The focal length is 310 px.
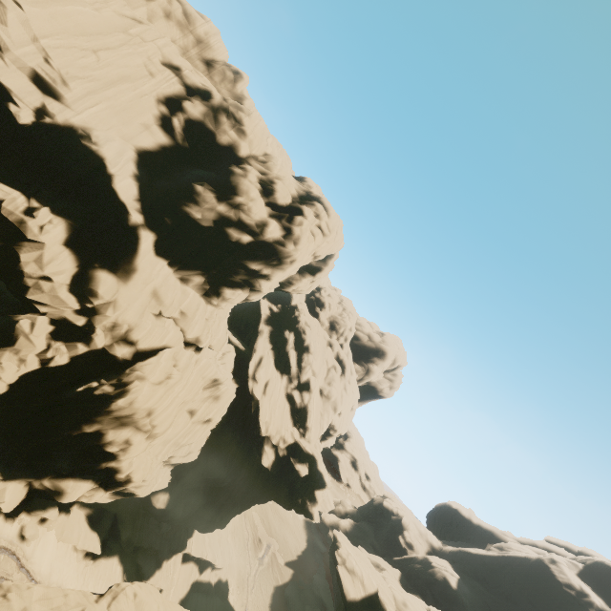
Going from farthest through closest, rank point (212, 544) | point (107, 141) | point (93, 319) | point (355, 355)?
point (355, 355)
point (212, 544)
point (107, 141)
point (93, 319)

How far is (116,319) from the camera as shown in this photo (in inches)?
832

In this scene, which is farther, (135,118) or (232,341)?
(232,341)

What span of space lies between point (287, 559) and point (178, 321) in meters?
58.2

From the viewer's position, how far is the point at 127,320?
2152 cm

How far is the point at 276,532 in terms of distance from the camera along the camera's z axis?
6191cm

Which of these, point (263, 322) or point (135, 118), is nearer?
point (135, 118)

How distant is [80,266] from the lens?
21.5 metres

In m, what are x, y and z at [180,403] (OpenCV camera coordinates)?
(-10.61, 8.33, 26.02)

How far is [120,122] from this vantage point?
2475 centimetres

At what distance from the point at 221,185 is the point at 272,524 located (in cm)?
6625

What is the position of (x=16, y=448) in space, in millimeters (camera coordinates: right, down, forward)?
(-20309, 10037, 21484)

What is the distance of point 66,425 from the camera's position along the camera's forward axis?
21.2m

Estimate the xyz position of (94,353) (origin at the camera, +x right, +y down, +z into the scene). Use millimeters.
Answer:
(-14482, 3302, 20922)

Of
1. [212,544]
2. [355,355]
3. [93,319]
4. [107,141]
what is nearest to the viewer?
[93,319]

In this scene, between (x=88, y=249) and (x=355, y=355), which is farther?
(x=355, y=355)

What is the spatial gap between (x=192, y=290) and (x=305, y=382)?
85.0ft

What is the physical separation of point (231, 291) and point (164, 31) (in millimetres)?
26796

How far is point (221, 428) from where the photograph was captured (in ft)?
124

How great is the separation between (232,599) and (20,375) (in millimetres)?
47127

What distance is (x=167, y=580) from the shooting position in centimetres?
3434

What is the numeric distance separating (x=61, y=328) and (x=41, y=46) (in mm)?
18530

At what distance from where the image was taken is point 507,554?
204ft
